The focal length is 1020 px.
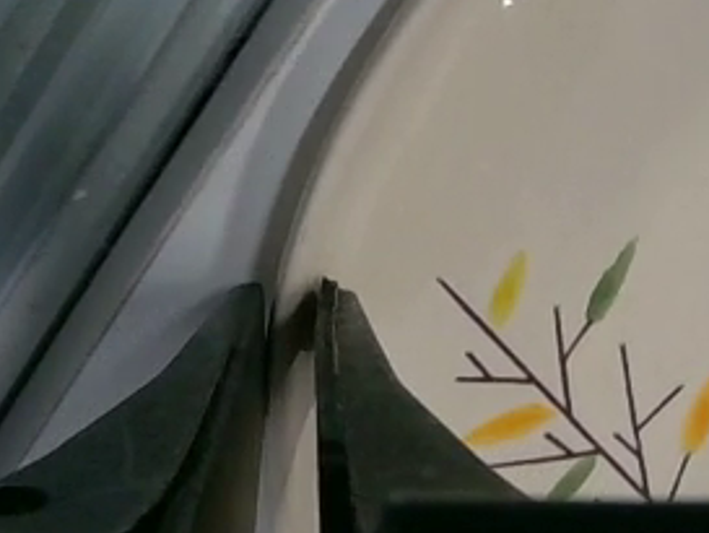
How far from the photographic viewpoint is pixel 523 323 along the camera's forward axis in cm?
16.4

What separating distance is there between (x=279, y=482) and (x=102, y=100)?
0.067 meters

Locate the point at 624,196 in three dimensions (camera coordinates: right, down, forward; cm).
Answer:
(4.2, -1.1, 16.1)

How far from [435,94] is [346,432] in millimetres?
64

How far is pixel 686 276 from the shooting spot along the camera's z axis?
0.172 m

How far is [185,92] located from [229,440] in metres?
0.049

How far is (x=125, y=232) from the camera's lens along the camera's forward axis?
0.144 meters

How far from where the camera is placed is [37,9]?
0.418 feet

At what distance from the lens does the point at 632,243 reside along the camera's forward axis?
16.5 centimetres

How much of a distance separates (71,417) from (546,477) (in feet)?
0.265

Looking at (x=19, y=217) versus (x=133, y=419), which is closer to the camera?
(x=133, y=419)

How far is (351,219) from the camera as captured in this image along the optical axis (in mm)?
147

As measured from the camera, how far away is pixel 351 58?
139 mm

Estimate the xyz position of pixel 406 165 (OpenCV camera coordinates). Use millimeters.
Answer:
(7, -15, 146)

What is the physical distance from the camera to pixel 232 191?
14.2 centimetres

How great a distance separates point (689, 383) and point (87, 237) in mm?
106

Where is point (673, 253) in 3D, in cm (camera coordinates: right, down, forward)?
(5.2, -0.2, 16.9)

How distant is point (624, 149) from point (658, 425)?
5.4cm

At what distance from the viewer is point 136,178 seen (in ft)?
0.463
